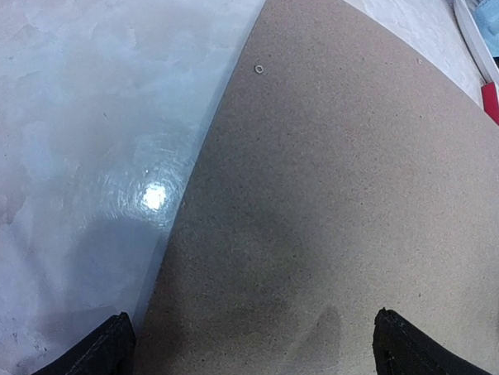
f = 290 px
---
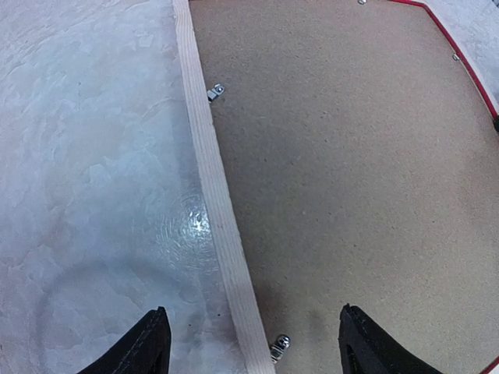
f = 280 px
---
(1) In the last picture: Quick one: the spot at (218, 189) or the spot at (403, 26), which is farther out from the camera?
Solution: The spot at (403, 26) is further.
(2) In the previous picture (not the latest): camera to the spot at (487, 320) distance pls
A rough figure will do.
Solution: 16 cm or so.
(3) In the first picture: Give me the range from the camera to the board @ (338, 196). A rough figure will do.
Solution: I'd estimate 13 cm.
